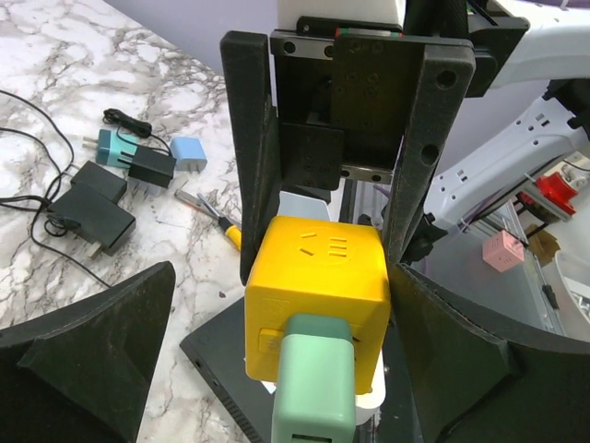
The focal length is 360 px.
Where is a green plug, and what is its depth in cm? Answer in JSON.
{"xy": [313, 388], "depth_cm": 11.5}
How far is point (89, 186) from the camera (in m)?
0.385
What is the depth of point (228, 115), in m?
0.655
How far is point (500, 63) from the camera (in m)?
0.267
